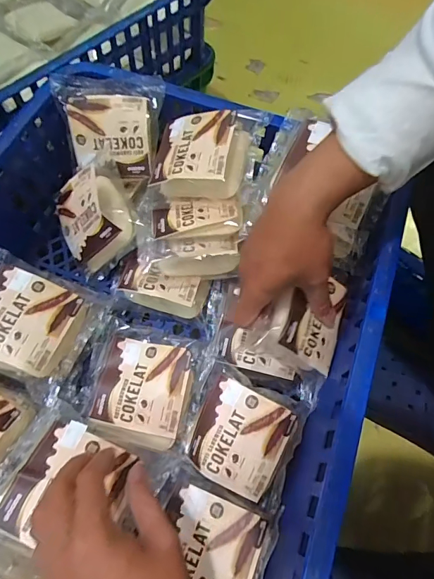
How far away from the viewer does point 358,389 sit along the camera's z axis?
323 millimetres

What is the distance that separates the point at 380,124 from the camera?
27.1 centimetres

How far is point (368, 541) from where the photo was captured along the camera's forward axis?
0.51 metres

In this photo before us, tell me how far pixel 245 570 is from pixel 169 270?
0.958ft

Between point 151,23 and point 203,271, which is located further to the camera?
point 151,23

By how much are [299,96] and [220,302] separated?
0.58 meters

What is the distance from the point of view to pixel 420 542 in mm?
510

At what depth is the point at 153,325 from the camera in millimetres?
474

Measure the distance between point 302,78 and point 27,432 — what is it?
0.90 meters

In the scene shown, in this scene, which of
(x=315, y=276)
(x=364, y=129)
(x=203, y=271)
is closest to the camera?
(x=364, y=129)

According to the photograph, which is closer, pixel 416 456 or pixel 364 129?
pixel 364 129

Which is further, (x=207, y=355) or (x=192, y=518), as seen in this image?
(x=207, y=355)

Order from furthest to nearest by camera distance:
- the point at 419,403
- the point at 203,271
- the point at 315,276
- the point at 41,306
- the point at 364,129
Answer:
the point at 419,403 → the point at 203,271 → the point at 41,306 → the point at 315,276 → the point at 364,129

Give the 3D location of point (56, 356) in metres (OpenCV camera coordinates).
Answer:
(-0.159, 0.066, 0.393)

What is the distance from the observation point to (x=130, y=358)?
420 mm

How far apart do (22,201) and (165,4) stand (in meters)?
0.32

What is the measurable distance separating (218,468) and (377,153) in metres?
0.30

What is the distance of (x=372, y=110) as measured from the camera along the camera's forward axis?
27.4 centimetres

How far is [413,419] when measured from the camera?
1.707 ft

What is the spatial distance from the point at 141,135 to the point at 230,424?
0.33 m

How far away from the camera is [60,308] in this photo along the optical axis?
403mm

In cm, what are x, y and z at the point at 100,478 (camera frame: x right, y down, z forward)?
(-7.9, 12.8, 26.9)

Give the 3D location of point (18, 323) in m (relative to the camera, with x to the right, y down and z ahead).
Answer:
(-0.191, 0.033, 0.384)
